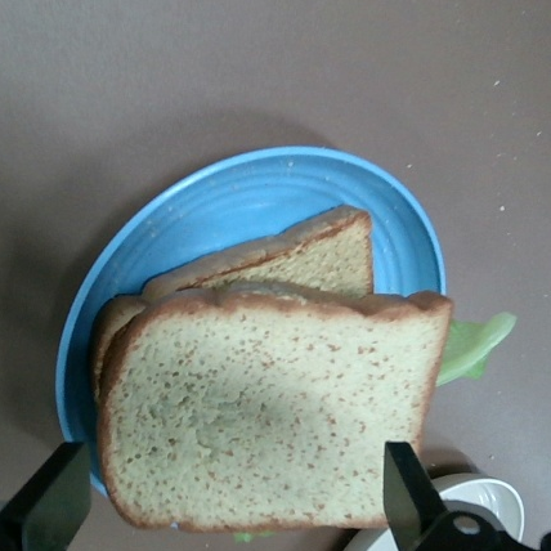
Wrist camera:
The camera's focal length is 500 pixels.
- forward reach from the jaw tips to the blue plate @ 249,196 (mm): 65
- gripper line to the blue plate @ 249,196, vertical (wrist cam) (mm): up: 86
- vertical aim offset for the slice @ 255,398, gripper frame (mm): up: 3
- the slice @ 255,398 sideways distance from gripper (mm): right: 5
